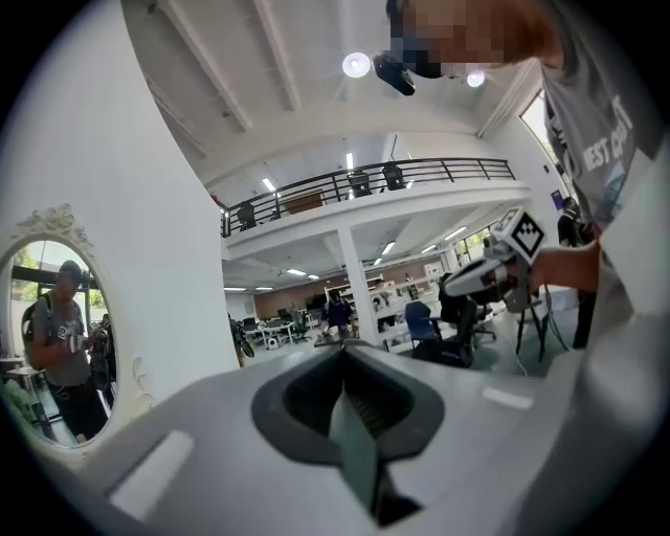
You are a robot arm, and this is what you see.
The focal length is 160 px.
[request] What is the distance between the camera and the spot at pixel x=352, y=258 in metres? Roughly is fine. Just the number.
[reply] 2.7
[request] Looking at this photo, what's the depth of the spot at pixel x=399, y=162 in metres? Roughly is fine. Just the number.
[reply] 3.1
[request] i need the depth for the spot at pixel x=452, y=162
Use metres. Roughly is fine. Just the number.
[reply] 3.0
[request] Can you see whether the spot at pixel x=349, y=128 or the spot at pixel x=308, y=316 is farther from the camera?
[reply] spot at pixel x=308, y=316
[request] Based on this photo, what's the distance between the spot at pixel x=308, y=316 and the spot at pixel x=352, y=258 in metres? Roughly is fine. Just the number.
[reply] 3.9
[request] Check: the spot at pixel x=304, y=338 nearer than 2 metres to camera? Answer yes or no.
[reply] no
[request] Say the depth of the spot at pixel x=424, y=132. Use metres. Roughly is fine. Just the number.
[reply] 3.4
